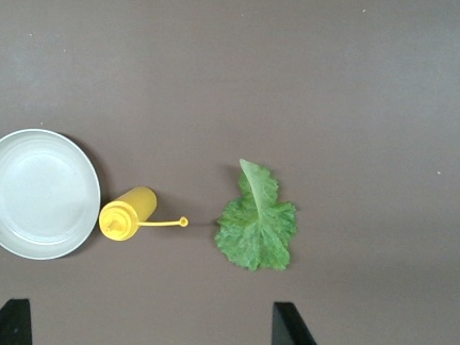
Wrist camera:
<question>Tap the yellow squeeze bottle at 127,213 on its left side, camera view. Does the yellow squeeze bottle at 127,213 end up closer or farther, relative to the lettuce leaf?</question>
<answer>closer</answer>
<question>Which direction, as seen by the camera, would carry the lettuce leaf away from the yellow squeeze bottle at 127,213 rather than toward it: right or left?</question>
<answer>right</answer>
